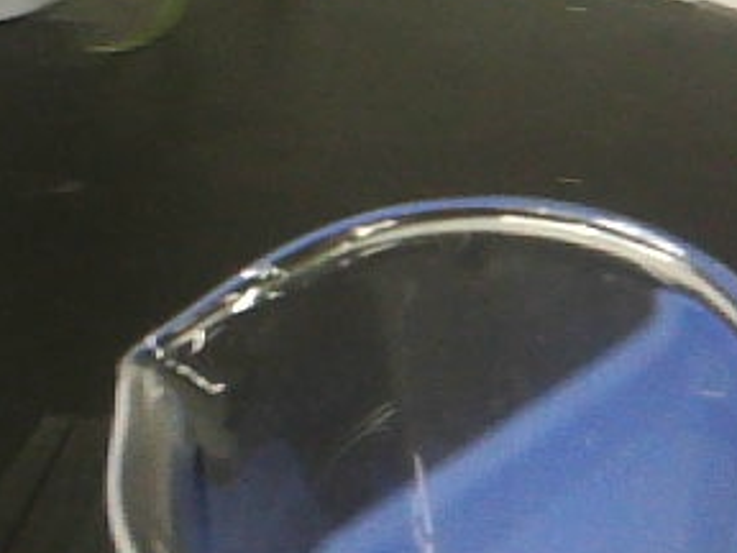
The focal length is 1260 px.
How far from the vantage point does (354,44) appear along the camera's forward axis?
2.783ft

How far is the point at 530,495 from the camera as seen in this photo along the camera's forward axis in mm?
150

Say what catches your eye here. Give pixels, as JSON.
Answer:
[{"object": "beaker", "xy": [469, 495]}]

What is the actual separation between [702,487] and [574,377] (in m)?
0.022

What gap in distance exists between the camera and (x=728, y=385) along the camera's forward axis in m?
0.115

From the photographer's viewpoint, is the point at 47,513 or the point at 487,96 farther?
the point at 487,96

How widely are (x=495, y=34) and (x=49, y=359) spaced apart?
1.361ft

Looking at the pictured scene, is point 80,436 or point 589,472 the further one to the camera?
point 589,472

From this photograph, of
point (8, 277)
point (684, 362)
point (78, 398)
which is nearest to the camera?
point (684, 362)

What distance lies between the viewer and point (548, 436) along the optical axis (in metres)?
0.138

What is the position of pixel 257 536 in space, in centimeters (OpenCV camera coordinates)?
(-1.0, 2.4, 12.3)

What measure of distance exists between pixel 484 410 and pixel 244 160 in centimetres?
59.3

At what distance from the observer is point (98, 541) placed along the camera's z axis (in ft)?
0.318

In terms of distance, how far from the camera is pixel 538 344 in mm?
136

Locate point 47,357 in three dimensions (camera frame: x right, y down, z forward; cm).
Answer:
(-14.0, 3.5, 57.8)

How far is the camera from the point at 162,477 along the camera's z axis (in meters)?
0.108

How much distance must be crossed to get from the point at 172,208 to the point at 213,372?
1.856ft

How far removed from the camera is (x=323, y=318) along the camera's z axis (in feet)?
0.436
